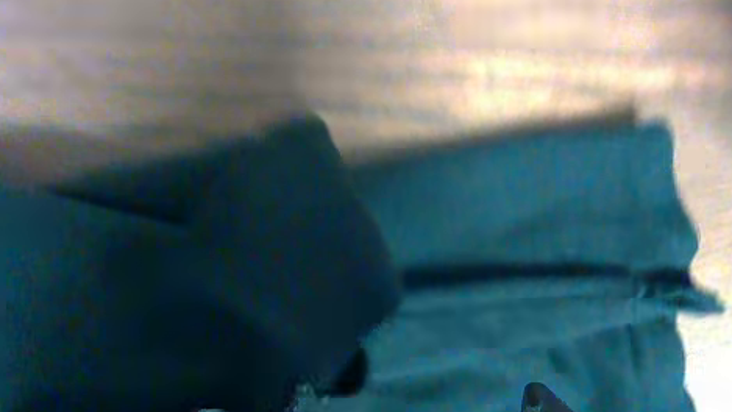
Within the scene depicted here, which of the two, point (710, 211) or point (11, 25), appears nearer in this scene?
point (11, 25)

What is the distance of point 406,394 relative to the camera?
21.2 cm

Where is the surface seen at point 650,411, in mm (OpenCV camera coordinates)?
(138, 100, 229)

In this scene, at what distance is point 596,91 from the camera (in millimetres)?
255

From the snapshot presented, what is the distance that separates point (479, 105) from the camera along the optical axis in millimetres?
242

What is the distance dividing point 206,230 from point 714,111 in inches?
10.76

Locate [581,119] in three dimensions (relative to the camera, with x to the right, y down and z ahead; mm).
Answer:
(110, -44, 252)

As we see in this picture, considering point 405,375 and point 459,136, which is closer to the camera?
point 405,375

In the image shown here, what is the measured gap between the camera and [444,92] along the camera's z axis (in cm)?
23.8

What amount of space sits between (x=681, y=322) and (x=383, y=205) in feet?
0.579

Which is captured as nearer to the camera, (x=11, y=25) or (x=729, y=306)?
(x=11, y=25)

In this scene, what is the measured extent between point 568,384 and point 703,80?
0.611ft

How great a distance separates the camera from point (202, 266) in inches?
7.35

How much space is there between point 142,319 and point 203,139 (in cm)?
7.5

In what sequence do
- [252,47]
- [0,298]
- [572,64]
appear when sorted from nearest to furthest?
1. [0,298]
2. [252,47]
3. [572,64]

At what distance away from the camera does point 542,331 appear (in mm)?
216

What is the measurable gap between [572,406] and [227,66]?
218mm

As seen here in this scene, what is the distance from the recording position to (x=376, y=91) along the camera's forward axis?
232mm

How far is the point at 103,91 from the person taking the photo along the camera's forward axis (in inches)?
8.27

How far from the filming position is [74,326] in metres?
0.187

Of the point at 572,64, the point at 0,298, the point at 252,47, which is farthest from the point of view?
the point at 572,64

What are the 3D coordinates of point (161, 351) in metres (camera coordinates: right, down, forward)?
(-0.073, 0.053, 0.186)

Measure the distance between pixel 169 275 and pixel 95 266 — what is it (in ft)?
0.086
